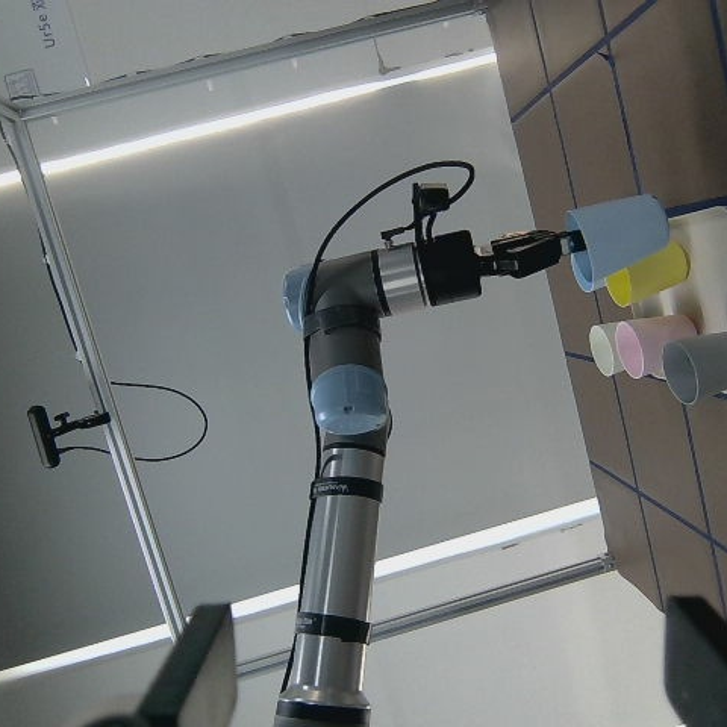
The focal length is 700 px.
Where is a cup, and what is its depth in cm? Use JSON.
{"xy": [709, 364], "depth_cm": 76.2}
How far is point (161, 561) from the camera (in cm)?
144.8
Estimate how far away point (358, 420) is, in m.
0.711
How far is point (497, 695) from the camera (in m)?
2.753
